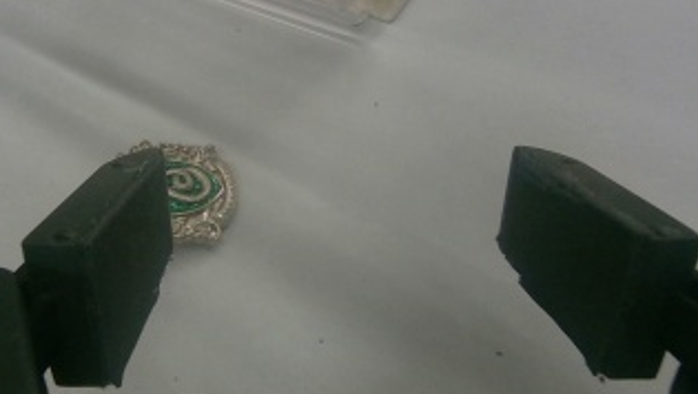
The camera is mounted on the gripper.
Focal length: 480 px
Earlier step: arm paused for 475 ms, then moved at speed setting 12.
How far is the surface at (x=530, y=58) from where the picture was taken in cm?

around 16.3 centimeters

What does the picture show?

Two dark gripper jaws are open above a white surface, with an ornate silver-and-green badge-like object partly behind the left jaw and part of a clear item at the top edge.

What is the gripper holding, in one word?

Nothing

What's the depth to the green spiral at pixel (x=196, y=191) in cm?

around 13.2 centimeters

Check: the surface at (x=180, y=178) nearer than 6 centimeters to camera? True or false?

false

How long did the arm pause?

475 ms

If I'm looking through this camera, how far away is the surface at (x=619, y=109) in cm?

around 15.2 centimeters

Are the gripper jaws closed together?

No, the jaws are wide apart.

